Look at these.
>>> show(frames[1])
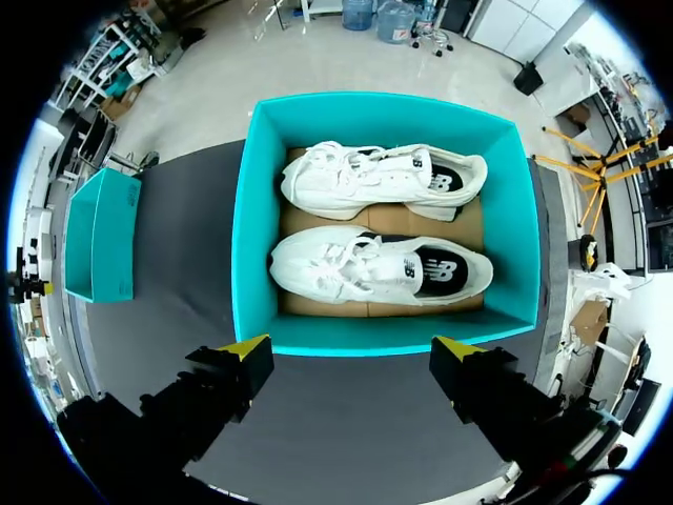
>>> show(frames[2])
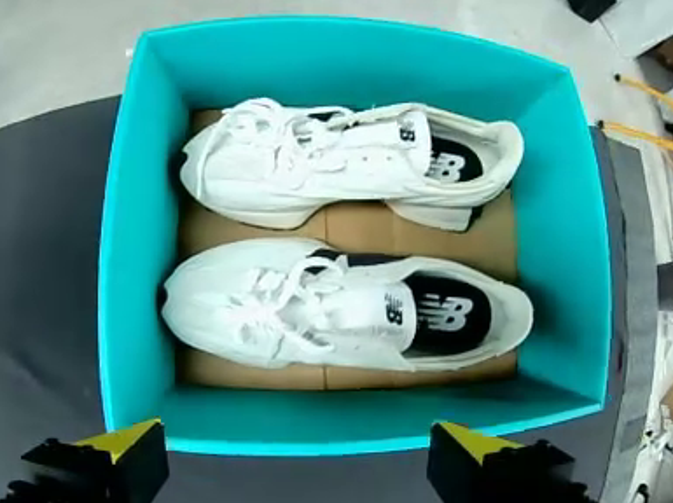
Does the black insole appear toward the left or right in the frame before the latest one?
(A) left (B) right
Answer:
(B) right
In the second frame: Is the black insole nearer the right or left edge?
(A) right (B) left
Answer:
(A) right
